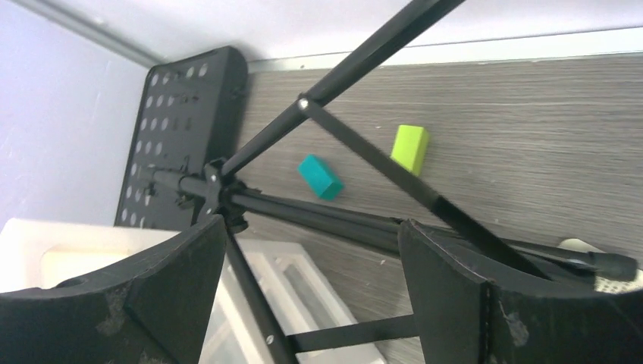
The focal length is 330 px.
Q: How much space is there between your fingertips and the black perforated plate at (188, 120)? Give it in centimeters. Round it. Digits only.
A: 42
